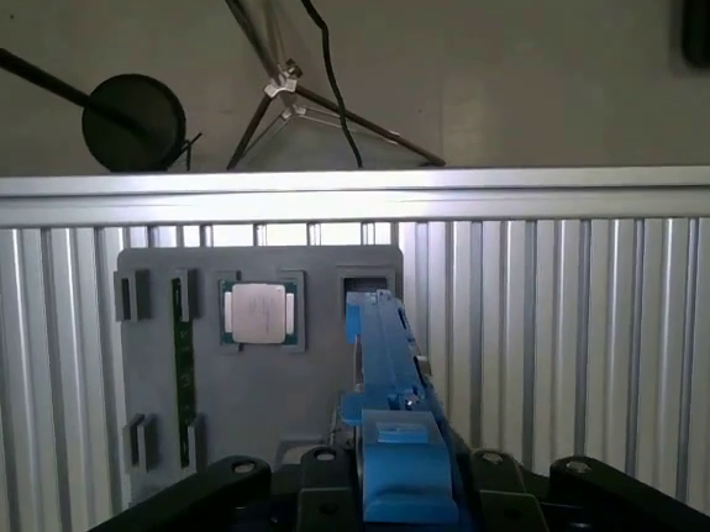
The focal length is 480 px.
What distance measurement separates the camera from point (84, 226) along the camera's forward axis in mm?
351

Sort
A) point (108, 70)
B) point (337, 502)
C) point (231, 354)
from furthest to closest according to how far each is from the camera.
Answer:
point (108, 70)
point (231, 354)
point (337, 502)

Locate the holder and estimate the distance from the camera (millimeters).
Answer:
(154, 364), 351 millimeters

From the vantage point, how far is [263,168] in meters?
1.118

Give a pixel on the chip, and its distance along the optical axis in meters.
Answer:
[257, 311], 0.336 meters

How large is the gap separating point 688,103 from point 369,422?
1390 mm

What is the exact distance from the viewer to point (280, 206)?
351 mm

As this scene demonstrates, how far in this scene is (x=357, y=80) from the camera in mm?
1129

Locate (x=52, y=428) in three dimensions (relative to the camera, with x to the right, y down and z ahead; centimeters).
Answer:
(-23.1, 12.4, 36.1)

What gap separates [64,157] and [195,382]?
102.3 cm

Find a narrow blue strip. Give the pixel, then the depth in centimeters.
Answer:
[383, 364], 15.2 centimeters

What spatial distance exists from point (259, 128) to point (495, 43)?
1.925 feet

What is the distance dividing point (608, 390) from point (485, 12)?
1.031 m

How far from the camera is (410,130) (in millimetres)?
1143

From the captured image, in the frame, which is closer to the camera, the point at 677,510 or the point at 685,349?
the point at 677,510

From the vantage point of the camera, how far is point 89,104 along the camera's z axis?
927mm

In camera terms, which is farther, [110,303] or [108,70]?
[108,70]

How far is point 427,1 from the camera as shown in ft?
3.672

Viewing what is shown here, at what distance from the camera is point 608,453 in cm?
36.8

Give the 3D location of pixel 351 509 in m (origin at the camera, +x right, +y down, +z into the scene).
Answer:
(-0.001, 0.041, 0.082)
